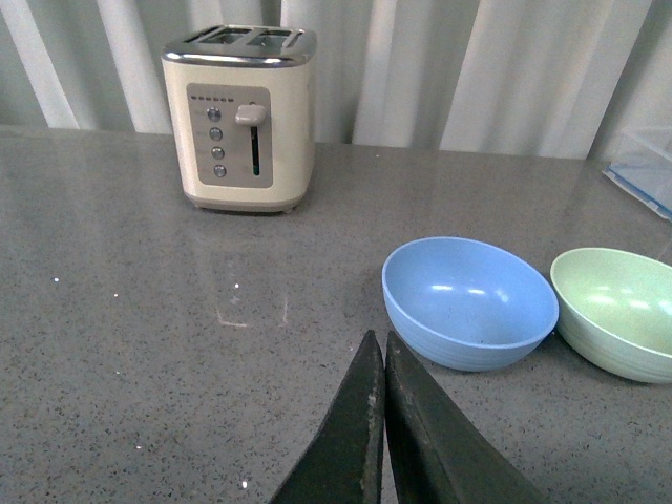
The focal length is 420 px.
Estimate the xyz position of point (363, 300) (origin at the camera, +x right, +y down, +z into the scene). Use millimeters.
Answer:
(25, 39, 383)

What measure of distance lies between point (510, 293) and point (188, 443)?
0.898ft

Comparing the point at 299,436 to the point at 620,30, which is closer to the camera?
the point at 299,436

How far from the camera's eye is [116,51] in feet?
2.107

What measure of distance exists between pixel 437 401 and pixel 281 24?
2.144 feet

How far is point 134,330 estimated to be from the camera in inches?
13.38

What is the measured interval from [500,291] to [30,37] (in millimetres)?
755

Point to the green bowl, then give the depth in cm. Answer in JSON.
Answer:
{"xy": [617, 310], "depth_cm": 37.0}

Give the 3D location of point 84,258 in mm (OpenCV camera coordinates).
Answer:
(-254, 1, 421)

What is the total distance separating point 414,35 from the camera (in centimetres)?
61.6

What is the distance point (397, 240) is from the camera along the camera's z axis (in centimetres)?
47.4

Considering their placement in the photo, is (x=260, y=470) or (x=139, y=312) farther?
(x=139, y=312)

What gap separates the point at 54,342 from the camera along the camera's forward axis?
0.325 metres

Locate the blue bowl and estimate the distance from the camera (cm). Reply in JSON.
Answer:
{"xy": [469, 301], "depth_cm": 36.8}

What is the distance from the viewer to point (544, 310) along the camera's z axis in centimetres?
31.3

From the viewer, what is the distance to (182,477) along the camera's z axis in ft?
0.794

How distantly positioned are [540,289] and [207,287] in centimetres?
28.8

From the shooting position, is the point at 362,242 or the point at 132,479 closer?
the point at 132,479

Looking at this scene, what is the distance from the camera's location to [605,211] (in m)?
0.567
